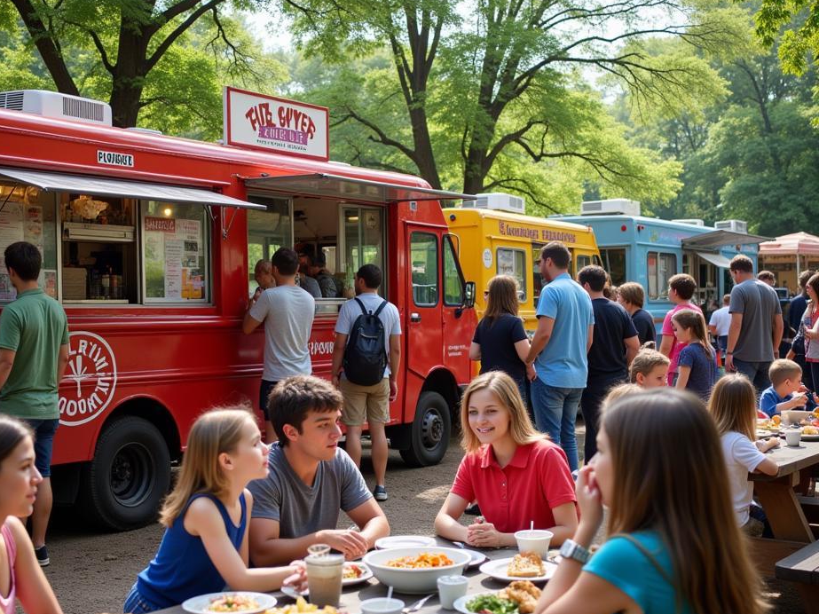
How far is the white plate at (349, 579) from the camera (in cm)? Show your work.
Opposite edges: (280, 590), (371, 572)
Actual size ≈ 29.8 cm
Apparent size = √((371 - 280)² + (590 - 572)²) = 93 px
Focal length ≈ 1000 px
Depth = focal length × actual size / apparent size = 1000 × 29.8 / 93 = 320.4 cm
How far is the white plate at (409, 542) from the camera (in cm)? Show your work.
Opposite edges: (374, 543), (435, 539)
Actual size ≈ 22.4 cm
Apparent size = √((435 - 374)² + (543 - 539)²) = 61 px
Depth = focal length × actual size / apparent size = 1000 × 22.4 / 61 = 367.2 cm
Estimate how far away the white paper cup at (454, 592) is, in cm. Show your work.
Opposite edges: (451, 575), (451, 609)
Actual size ≈ 10.2 cm
Apparent size = 609 - 575 = 34 px
Depth = focal length × actual size / apparent size = 1000 × 10.2 / 34 = 300.0 cm
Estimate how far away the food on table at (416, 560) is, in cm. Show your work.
Opposite edges: (387, 563), (453, 561)
Actual size ≈ 21.9 cm
Apparent size = √((453 - 387)² + (563 - 561)²) = 66 px
Depth = focal length × actual size / apparent size = 1000 × 21.9 / 66 = 331.8 cm
